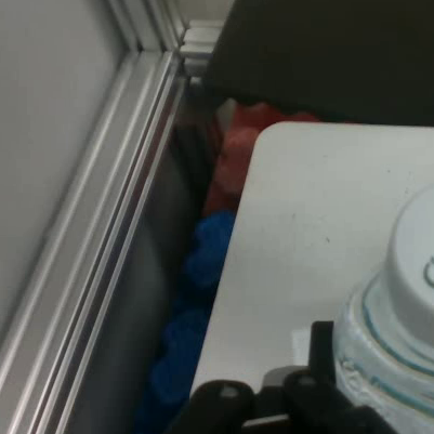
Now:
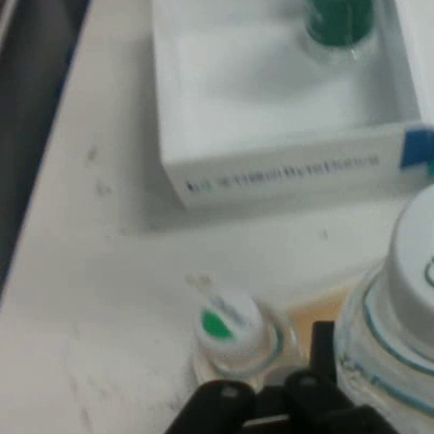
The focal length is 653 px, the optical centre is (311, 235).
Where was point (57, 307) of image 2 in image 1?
out of view
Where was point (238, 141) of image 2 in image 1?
out of view
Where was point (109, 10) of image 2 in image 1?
[238, 351]
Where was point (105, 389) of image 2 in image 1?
out of view
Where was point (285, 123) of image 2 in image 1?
out of view
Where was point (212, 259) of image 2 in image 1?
out of view
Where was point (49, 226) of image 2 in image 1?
out of view
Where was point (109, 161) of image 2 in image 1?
out of view
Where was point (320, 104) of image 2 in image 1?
out of view
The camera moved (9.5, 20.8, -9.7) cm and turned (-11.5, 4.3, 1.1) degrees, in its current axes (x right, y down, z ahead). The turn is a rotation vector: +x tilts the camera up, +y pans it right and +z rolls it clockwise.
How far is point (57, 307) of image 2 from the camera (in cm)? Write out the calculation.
In image 1: out of view, so can't triangulate
Depth by eye ≈ 52.1 cm
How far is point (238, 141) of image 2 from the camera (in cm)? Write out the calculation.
In image 1: out of view, so can't triangulate
Depth by eye ≈ 57.0 cm
